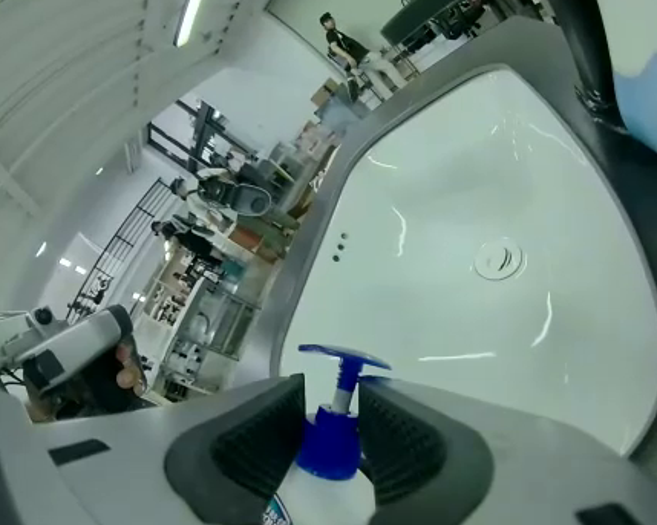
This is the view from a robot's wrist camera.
Say the depth of the spot at pixel [236, 74]. Answer in a sentence.
The z-distance from the camera to the spot at pixel [236, 74] is 358.9cm.
What distance separates the spot at pixel [264, 360] from the spot at pixel [362, 248]? Answer in a sentence.
The vector from the spot at pixel [264, 360] to the spot at pixel [362, 248] has a length of 21.3cm.
At what distance from the camera does the spot at pixel [362, 248] appear? Answer in a sentence.
The spot at pixel [362, 248] lies at roughly 35.6cm from the camera.
Find the depth of the spot at pixel [293, 355]. Answer in a sentence.
The distance from the camera to the spot at pixel [293, 355] is 25.0cm.
How far away does the spot at pixel [291, 322] sit from the point where this was shot? Answer in a sentence.
The distance between the camera and the spot at pixel [291, 322] comes out to 28.3cm.
